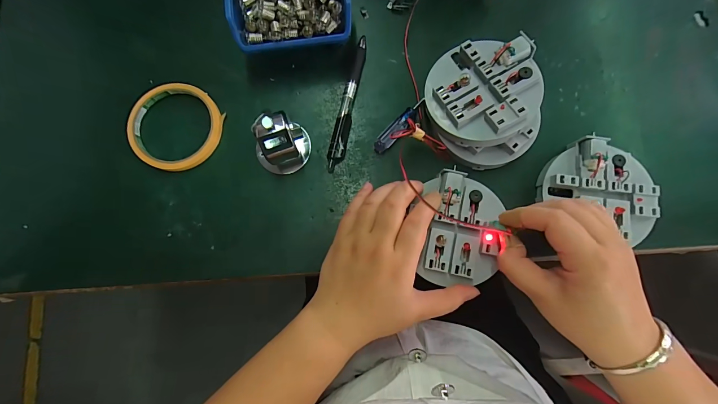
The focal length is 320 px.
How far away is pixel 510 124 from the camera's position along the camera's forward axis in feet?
0.931

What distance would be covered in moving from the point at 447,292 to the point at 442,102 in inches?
6.84

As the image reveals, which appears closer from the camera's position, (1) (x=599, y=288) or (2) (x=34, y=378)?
(1) (x=599, y=288)

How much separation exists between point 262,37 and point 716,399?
465 millimetres

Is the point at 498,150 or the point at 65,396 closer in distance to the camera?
the point at 498,150

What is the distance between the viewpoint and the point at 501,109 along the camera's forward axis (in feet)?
0.936

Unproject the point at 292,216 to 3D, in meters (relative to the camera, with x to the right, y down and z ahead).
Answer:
(-0.067, 0.015, 0.323)

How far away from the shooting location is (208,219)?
1.049 ft

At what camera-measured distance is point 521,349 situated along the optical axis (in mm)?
436

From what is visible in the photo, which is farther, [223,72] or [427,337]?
[427,337]

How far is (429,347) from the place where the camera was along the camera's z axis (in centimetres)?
36.4

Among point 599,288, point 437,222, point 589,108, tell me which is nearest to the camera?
point 599,288

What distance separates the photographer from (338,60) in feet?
1.141

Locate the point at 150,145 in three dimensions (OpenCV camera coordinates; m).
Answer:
(-0.210, -0.057, 0.326)

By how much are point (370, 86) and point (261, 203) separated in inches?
6.59

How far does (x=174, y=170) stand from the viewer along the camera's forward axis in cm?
32.3

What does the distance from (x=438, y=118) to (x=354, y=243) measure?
142 millimetres

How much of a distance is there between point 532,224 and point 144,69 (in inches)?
16.20

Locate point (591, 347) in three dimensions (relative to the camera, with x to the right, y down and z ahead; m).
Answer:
(0.175, 0.110, 0.243)

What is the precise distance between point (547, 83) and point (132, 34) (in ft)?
1.478

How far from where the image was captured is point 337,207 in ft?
1.062

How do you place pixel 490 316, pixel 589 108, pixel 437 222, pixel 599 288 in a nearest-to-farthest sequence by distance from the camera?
pixel 599 288
pixel 437 222
pixel 589 108
pixel 490 316

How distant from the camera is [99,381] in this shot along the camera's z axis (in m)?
0.969
